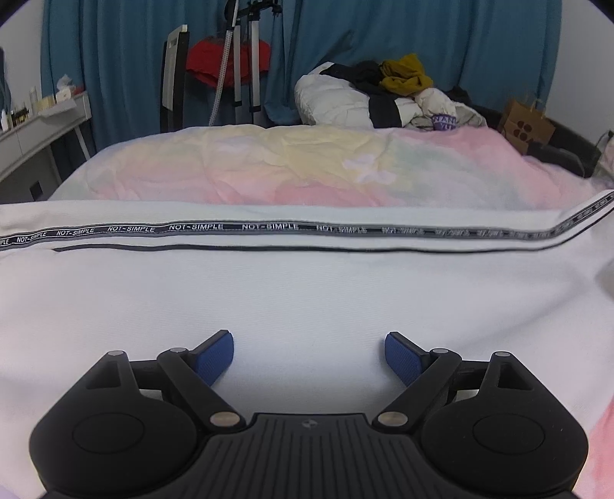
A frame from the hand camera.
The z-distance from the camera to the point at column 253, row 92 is 104.4 cm.
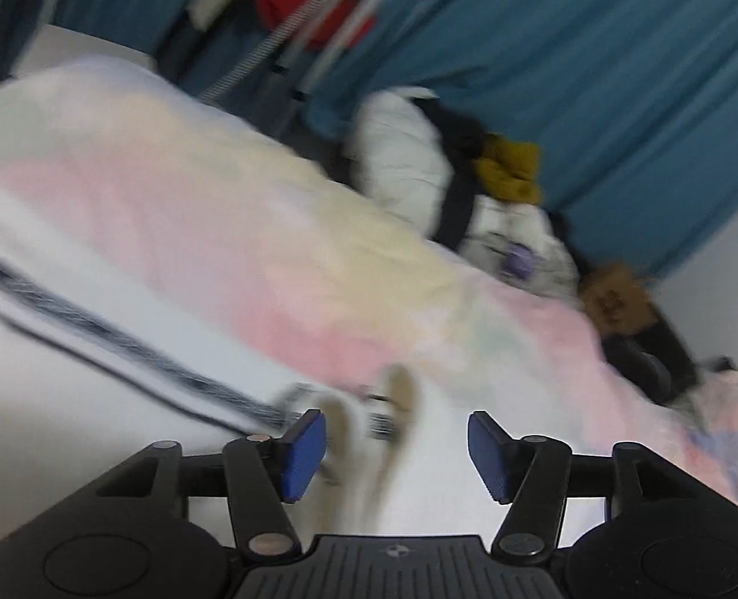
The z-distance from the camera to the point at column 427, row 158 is 108.5 cm.
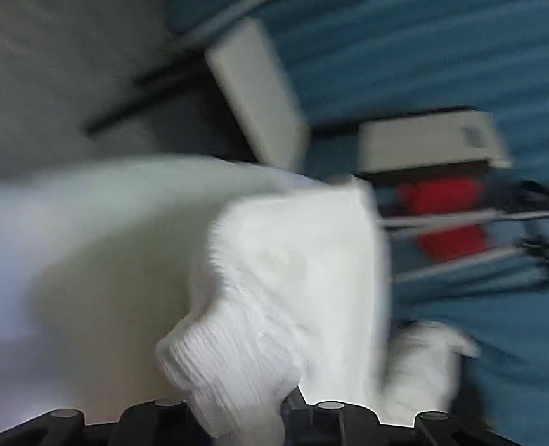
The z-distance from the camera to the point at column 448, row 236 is 148.5 cm.
